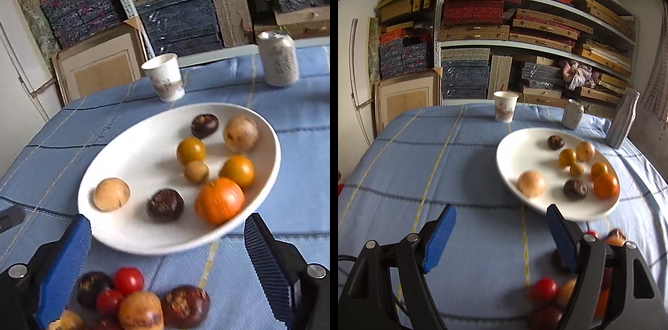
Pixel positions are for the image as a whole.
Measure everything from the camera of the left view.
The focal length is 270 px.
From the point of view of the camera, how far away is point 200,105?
402 mm

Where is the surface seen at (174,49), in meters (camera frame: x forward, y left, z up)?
(1.354, -0.052, 0.619)

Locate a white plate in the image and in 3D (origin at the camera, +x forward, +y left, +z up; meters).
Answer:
[133, 157], at (0.404, 0.048, 0.011)

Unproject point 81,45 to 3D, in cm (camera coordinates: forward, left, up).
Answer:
(139.0, 48.6, 68.4)

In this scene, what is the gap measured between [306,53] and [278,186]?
35.0 centimetres

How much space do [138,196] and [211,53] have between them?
46.33 inches

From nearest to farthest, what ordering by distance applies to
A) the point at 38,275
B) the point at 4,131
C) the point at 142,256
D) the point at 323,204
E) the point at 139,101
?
the point at 38,275
the point at 323,204
the point at 142,256
the point at 139,101
the point at 4,131

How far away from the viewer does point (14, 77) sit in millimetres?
1347

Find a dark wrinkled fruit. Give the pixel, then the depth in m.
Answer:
[165,205], 0.280 m

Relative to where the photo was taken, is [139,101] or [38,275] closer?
[38,275]

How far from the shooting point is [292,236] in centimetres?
22.7

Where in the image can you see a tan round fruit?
(111, 195)

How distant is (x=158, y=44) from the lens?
1357 mm

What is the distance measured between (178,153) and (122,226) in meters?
0.11

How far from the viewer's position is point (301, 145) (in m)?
0.31

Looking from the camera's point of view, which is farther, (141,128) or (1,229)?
(141,128)

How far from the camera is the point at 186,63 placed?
1.38 metres

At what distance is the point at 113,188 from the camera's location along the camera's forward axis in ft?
1.06

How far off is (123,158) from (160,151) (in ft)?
0.19

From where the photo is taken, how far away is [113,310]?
20.6 cm
